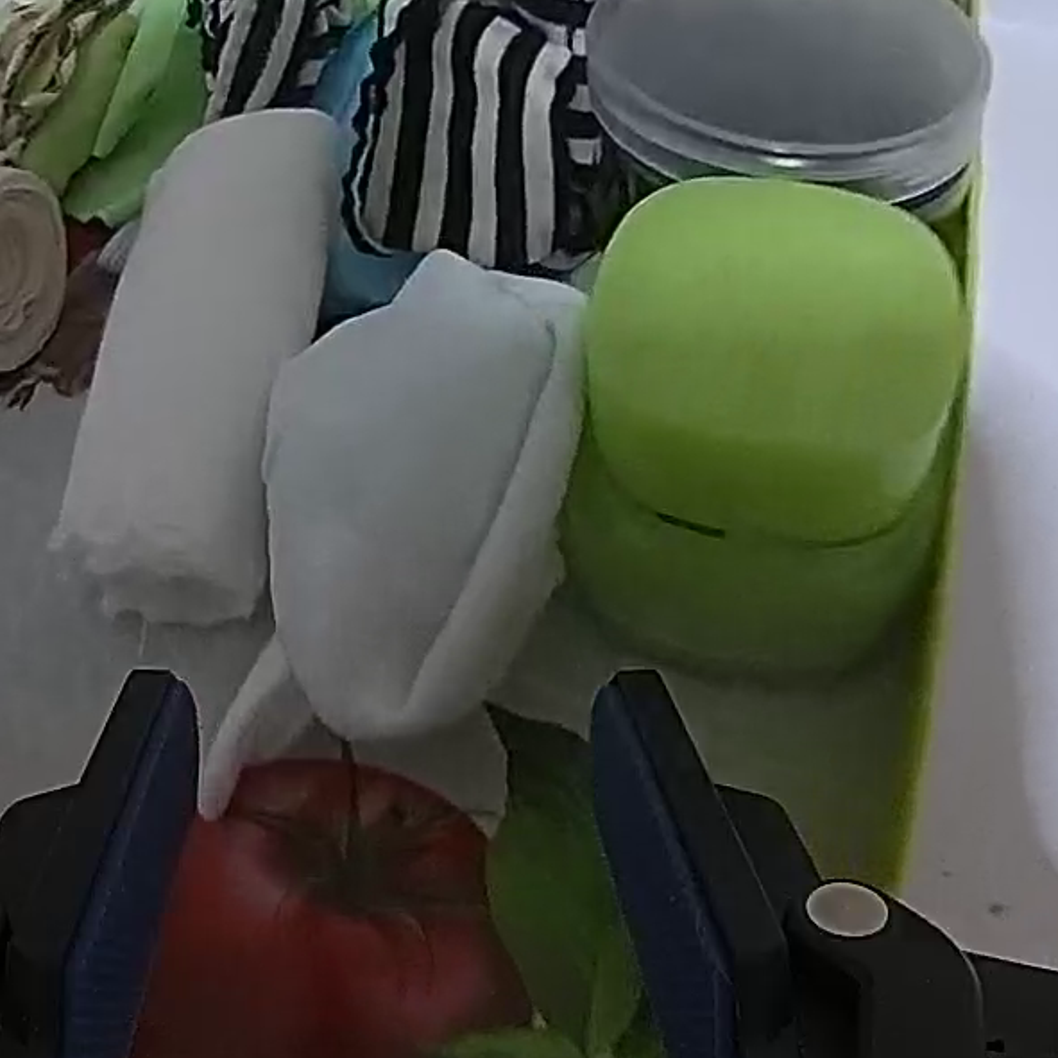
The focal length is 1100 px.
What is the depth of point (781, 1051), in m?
0.066
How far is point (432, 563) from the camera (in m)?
0.138
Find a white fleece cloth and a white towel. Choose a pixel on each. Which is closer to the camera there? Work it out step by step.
White fleece cloth: pixel (414, 462), depth ≈ 14.5 cm
White towel: pixel (215, 301), depth ≈ 19.4 cm
Comparison: 14.5 < 19.4
Answer: white fleece cloth
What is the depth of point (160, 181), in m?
0.221
